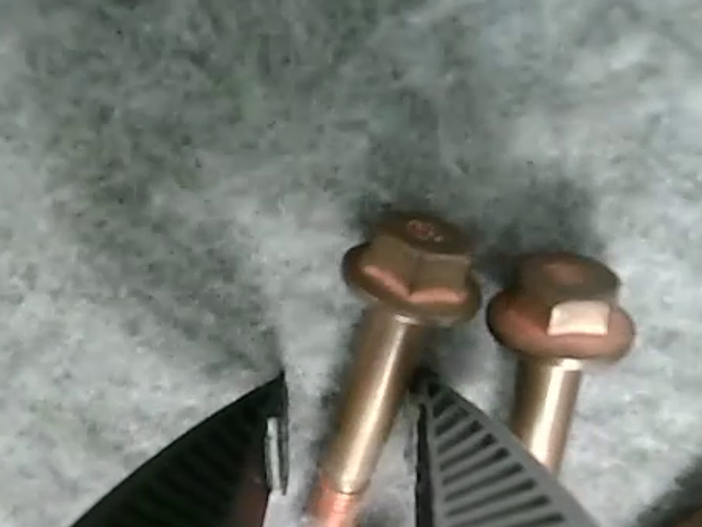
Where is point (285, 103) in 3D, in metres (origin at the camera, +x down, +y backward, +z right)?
(-0.022, -0.097, -0.009)

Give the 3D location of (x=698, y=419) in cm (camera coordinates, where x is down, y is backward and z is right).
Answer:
(2.5, -11.7, 5.6)

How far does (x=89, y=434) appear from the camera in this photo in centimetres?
11.7

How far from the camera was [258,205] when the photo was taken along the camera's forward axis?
0.333ft

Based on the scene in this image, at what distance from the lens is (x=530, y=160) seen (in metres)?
0.100

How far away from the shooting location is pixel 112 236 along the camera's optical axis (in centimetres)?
10.3

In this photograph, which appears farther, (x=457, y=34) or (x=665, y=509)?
(x=665, y=509)

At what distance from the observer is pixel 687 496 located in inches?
4.89

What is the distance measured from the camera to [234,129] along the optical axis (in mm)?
98

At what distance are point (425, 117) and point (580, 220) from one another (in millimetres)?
27

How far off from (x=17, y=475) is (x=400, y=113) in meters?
0.091

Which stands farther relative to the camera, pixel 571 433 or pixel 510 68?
pixel 571 433

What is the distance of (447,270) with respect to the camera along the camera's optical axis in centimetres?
9.9

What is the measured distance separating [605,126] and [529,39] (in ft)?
0.053

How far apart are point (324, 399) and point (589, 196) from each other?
0.051 metres

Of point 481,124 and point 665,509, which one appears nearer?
point 481,124

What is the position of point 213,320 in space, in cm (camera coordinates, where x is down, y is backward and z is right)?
(0.9, -10.8, -2.2)

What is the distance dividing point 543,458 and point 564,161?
4.7 centimetres

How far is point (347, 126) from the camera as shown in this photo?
0.098 metres

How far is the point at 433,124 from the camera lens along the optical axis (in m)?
0.098
